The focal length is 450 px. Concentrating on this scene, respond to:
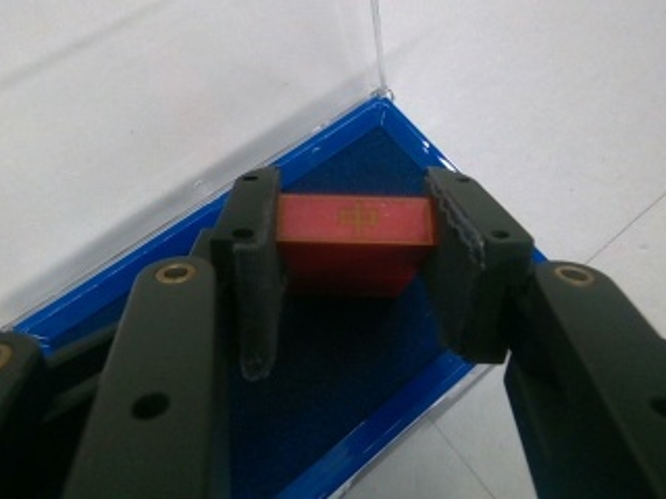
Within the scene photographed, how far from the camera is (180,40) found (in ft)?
0.576

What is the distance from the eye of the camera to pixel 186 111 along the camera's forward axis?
16.4cm

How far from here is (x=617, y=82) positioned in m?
0.179

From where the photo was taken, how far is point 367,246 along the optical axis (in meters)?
0.093

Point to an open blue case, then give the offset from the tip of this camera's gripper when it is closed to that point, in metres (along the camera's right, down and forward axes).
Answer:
(369, 410), offset (0.008, 0.046, 0.008)

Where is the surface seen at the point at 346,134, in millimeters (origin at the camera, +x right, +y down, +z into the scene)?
(4, -37, 144)

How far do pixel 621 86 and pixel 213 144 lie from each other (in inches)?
6.25

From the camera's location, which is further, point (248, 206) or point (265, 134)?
point (265, 134)

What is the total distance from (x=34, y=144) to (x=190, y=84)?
5.9 cm

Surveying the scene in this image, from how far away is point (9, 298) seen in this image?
13.5 cm

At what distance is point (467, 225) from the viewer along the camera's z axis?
83 mm

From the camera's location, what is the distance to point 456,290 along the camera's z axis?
8.6cm

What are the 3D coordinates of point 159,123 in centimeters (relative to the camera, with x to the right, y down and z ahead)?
(-6.3, -4.6, 16.1)

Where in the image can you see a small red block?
(356, 221)

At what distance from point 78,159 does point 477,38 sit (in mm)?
160

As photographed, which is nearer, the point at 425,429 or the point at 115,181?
the point at 425,429

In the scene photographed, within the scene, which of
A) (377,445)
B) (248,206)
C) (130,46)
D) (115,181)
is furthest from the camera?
(130,46)

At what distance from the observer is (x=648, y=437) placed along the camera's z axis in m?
0.048

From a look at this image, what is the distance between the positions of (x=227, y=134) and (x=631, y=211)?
0.472 ft
